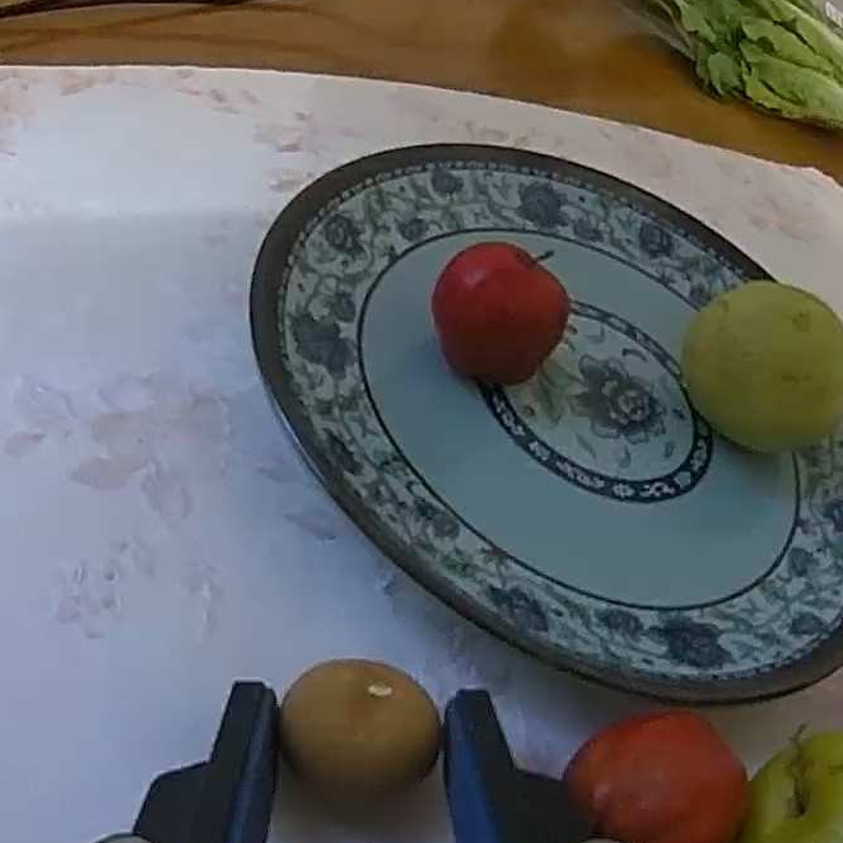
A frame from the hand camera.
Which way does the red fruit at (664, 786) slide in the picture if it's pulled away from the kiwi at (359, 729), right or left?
right
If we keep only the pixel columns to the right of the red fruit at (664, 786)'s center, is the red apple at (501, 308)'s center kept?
no
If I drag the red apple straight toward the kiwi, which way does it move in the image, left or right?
left
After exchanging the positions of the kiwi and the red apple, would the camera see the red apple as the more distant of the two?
no
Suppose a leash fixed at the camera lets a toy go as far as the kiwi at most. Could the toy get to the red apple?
no
